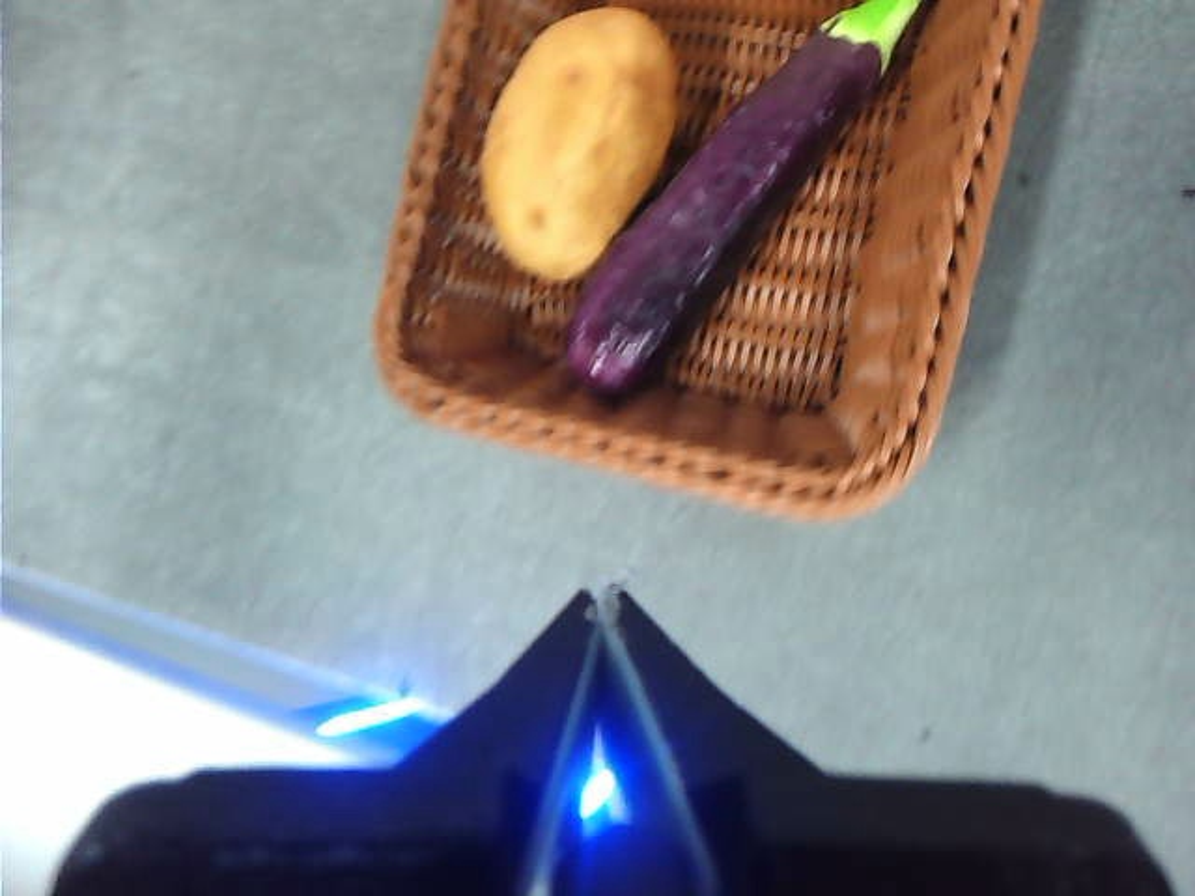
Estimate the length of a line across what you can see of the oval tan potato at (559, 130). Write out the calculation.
Actual span ≈ 6.0 cm
Endpoints: (497, 99), (656, 179)
Span in the image = sqrt((656 - 497)^2 + (179 - 99)^2) = 178 px
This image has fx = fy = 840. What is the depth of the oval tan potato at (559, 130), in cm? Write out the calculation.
Distance from the camera = focal length * actual span / span in the image = 840 * 6.0 / 178 = 28.3 cm
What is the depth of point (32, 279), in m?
0.43
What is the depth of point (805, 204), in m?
0.31
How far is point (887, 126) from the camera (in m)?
0.31
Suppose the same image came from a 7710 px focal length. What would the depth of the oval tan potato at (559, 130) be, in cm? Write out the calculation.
Distance from the camera = focal length * actual span / span in the image = 7710 * 6.0 / 178 = 259.9 cm
